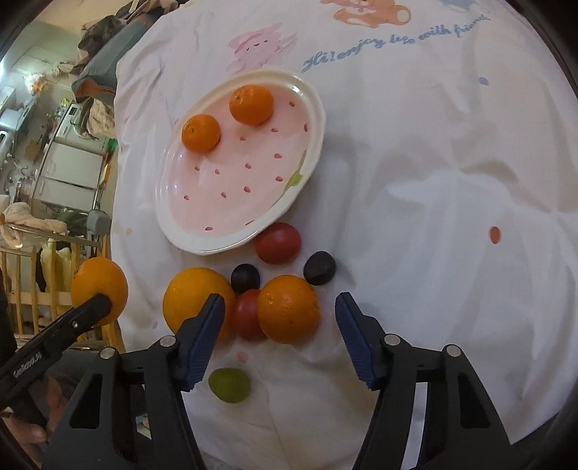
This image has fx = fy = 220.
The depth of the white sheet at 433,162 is 0.121 m.
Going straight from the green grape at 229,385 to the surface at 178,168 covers 0.232 m.
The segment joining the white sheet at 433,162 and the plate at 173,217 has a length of 0.239 m.
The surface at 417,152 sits 0.125 m from the camera.
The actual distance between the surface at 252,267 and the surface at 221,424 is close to 0.153 m.
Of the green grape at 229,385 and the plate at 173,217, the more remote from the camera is the plate.
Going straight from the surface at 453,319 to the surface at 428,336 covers 0.018 m.
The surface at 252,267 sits 0.176 m from the camera.
